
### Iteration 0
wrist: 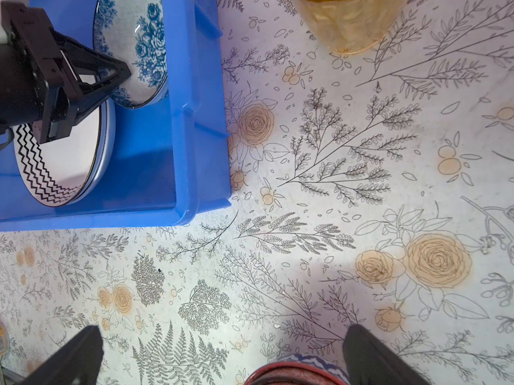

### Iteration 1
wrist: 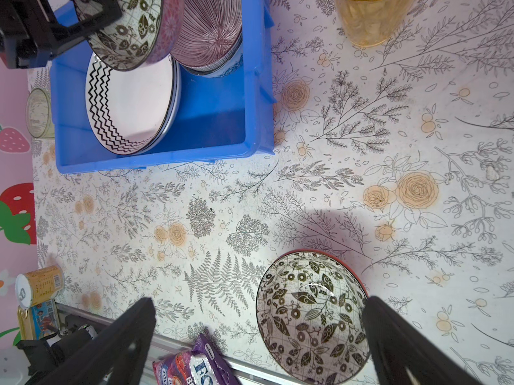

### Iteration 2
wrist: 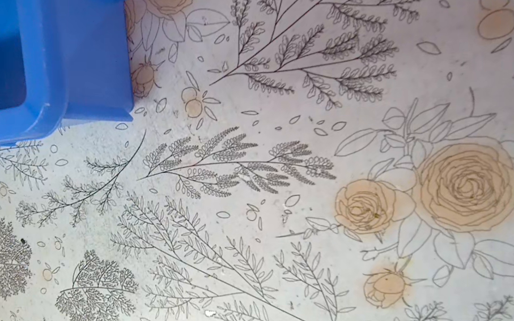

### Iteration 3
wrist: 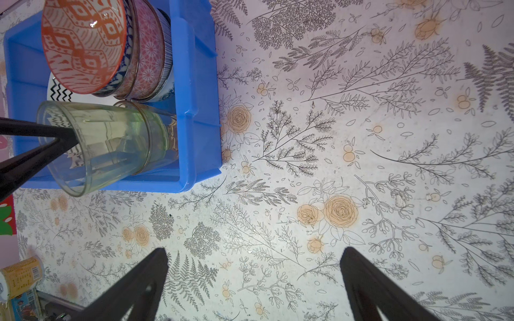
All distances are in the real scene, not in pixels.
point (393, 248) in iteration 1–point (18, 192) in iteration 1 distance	0.908 meters
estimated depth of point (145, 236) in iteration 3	0.349 meters
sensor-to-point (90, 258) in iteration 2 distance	0.248 meters
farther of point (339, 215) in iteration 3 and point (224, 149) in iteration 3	Point (224, 149) in iteration 3
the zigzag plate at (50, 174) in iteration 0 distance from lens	0.339 meters
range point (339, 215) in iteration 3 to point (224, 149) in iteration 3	0.182 meters
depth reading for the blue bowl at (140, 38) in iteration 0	0.268 meters
